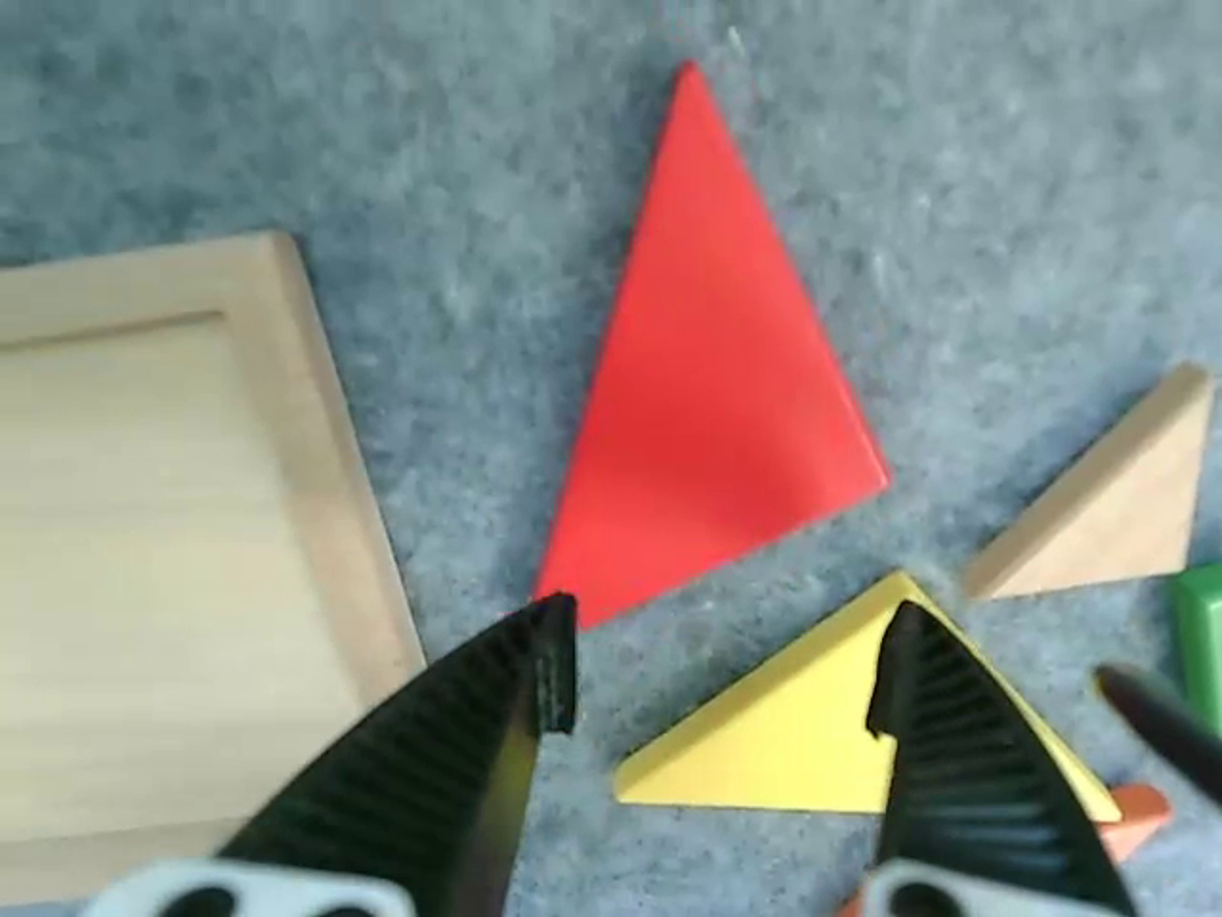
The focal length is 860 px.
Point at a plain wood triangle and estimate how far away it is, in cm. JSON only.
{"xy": [1108, 512], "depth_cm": 13.4}
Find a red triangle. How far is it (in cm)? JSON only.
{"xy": [716, 383], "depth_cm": 13.0}
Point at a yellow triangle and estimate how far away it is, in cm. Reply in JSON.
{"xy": [841, 736], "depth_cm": 15.5}
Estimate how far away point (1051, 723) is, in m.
0.165
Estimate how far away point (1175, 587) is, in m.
0.150
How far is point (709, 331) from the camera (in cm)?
12.6
